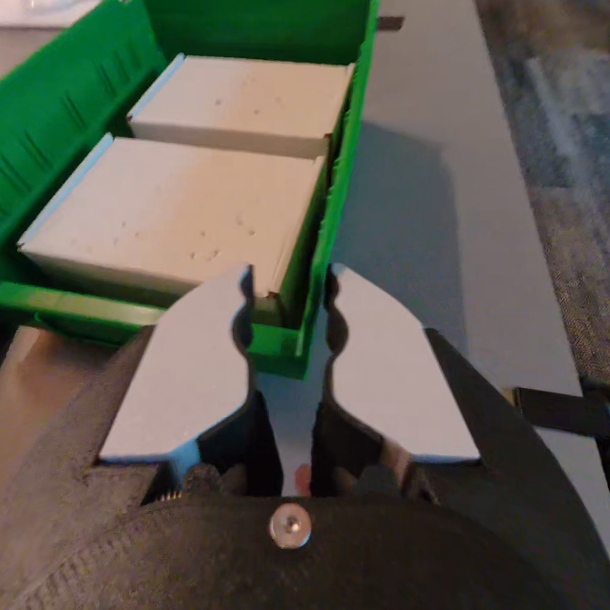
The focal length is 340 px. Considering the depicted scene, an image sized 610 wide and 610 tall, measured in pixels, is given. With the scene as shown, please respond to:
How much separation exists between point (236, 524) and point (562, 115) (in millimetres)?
2073

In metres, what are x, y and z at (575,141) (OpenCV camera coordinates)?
(1.120, -0.686, 1.439)

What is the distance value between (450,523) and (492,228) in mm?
250

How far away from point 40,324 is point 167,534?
0.180 meters

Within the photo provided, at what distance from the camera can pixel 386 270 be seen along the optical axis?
0.239 metres

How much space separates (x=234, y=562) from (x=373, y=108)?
0.383 meters

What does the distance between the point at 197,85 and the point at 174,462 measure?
295 mm

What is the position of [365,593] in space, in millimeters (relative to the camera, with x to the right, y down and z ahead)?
(8, 36, 46)

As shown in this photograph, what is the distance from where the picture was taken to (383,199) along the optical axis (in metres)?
0.274

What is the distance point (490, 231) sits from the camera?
25.4cm

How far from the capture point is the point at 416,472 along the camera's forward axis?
0.065 meters

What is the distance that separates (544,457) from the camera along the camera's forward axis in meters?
0.067

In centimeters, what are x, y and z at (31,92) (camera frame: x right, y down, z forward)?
(-17.4, -13.6, 20.4)

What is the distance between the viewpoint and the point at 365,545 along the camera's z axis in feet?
0.164

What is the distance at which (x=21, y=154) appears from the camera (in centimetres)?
20.3

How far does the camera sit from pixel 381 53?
1.307ft

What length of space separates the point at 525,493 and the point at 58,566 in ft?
0.235

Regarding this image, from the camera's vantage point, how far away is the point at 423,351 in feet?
0.290
